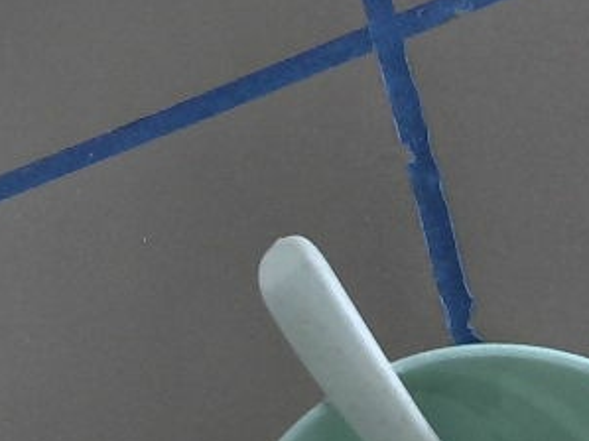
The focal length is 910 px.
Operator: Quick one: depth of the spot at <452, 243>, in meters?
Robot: 0.272 meters
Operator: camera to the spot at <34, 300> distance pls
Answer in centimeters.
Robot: 33.2 centimeters
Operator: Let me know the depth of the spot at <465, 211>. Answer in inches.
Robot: 10.7 inches
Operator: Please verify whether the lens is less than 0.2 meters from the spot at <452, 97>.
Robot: Nope
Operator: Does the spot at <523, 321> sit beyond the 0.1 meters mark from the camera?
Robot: Yep
